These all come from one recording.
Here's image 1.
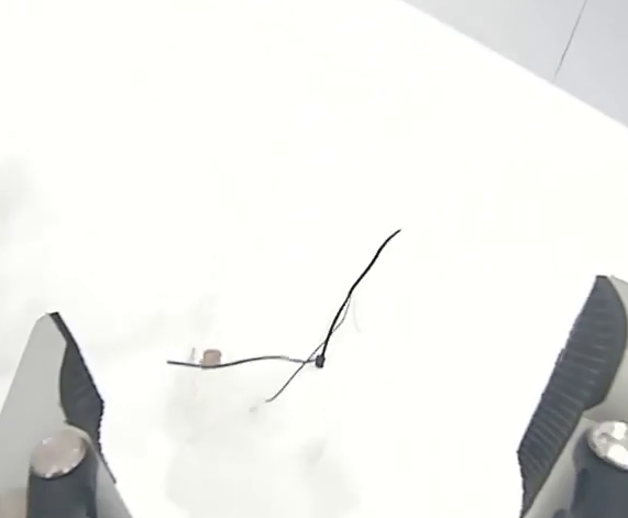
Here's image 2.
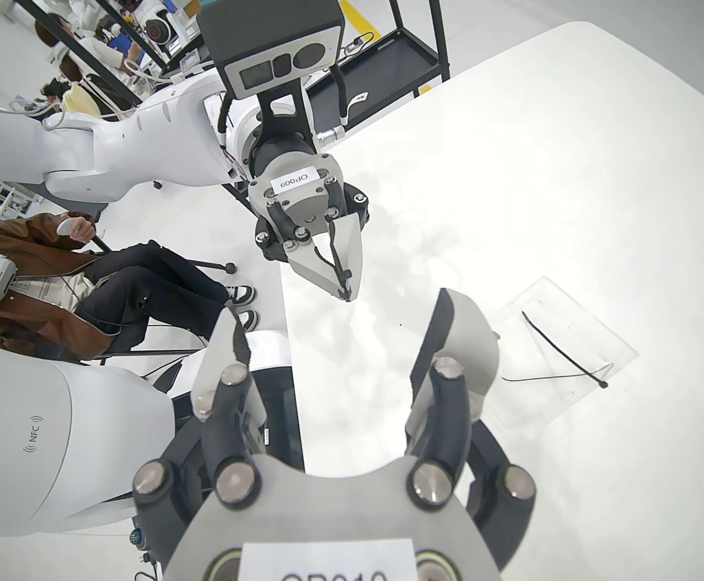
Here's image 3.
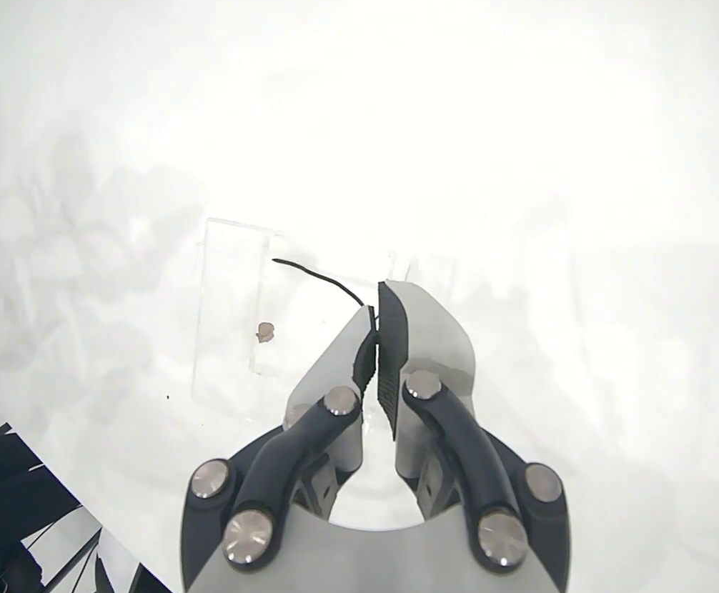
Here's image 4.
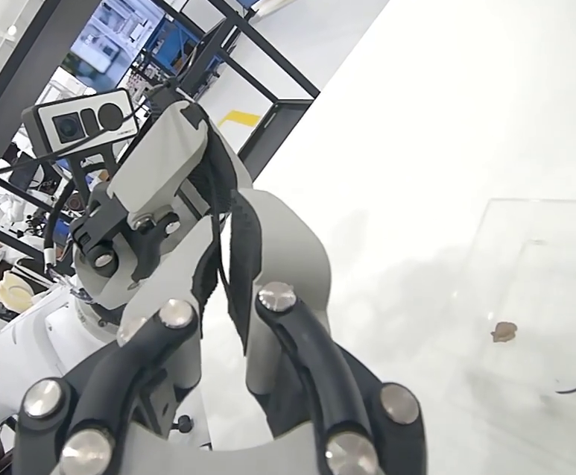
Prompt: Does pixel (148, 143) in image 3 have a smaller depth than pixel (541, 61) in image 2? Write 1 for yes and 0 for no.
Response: 1

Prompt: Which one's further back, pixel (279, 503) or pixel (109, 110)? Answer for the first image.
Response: pixel (109, 110)

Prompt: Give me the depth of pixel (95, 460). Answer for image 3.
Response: 28.7 cm

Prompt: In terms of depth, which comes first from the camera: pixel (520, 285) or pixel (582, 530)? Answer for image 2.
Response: pixel (582, 530)

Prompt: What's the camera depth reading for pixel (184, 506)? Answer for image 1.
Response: 29.3 cm

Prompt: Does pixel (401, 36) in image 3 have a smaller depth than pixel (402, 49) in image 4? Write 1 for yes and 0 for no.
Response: 1

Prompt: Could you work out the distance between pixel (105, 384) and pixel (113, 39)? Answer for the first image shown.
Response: 25.5 cm

